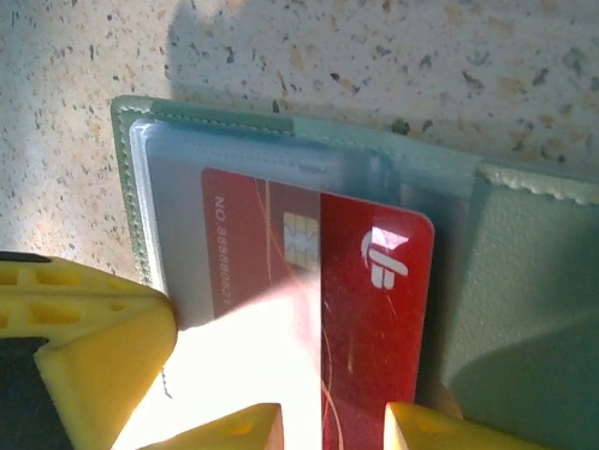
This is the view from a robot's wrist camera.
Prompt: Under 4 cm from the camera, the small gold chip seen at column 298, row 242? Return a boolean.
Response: False

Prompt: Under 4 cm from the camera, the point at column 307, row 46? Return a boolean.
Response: False

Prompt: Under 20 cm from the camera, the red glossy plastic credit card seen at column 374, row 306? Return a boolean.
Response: True

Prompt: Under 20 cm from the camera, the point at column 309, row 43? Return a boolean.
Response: True

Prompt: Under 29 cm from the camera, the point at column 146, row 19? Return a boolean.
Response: True

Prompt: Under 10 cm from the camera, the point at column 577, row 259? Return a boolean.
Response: True

